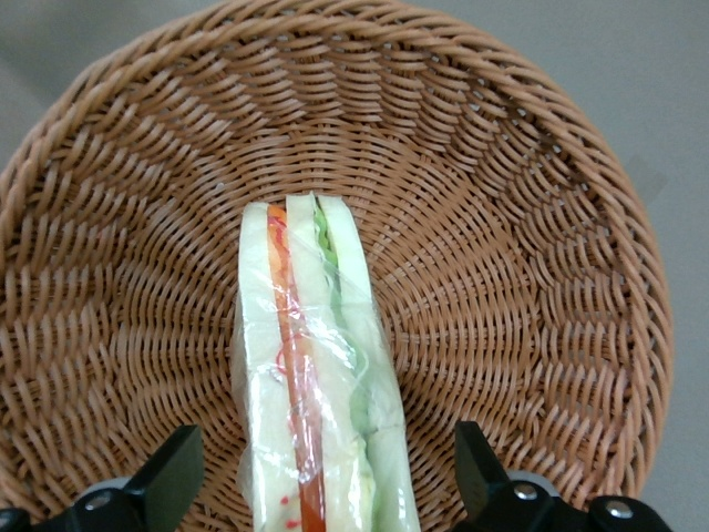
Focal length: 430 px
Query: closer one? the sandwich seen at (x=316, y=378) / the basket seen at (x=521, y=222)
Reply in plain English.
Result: The closer one is the sandwich.
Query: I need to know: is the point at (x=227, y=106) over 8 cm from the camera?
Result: Yes
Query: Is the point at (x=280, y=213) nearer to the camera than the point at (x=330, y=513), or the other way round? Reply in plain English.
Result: the point at (x=330, y=513)
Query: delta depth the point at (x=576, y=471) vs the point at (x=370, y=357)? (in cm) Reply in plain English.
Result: By about 4.5 cm.
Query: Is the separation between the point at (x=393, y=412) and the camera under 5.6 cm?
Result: No
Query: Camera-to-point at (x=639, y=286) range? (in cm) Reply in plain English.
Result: Roughly 17.4 cm.
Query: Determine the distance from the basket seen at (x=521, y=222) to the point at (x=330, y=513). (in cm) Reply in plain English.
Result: Approximately 15.8 cm.
